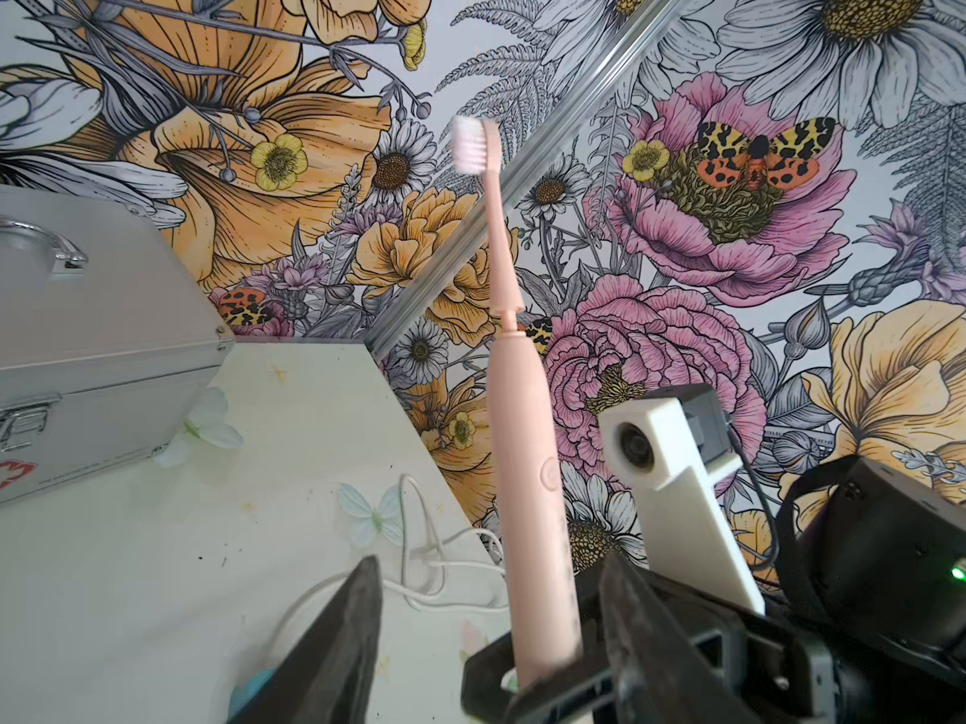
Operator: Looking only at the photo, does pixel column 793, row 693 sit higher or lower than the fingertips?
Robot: lower
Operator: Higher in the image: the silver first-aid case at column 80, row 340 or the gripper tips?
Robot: the silver first-aid case at column 80, row 340
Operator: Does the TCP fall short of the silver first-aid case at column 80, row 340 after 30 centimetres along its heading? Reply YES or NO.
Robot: NO
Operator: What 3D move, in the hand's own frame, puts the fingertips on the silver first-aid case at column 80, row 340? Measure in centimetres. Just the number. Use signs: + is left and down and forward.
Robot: (27.1, 2.6, 17.7)
